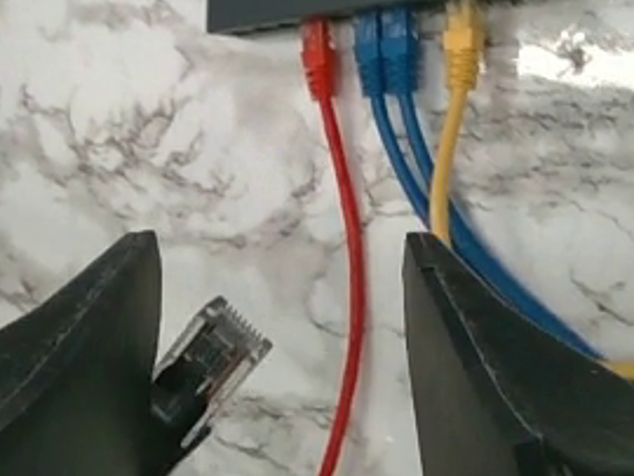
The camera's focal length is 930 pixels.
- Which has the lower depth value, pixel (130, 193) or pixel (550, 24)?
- It's pixel (550, 24).
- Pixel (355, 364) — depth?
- It's roughly 38.5 cm from the lens.
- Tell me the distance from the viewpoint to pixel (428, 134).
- Close to 36.3 cm.
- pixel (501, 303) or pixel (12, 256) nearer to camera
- Pixel (501, 303), by the look of it.
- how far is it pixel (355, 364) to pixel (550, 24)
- Around 15.6 cm.
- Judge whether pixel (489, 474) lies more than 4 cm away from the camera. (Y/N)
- Y
